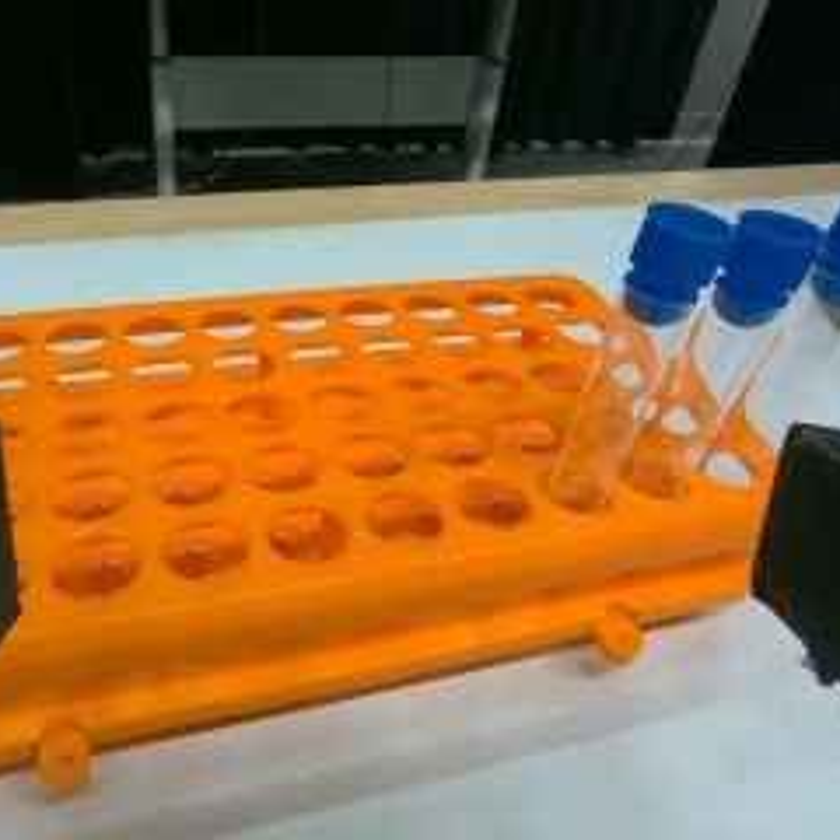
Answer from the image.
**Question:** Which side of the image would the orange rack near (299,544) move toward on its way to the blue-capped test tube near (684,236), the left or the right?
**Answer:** Right

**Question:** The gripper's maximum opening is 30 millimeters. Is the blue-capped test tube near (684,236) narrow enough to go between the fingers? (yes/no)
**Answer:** Yes

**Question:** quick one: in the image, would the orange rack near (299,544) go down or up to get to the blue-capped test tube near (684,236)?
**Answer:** Up

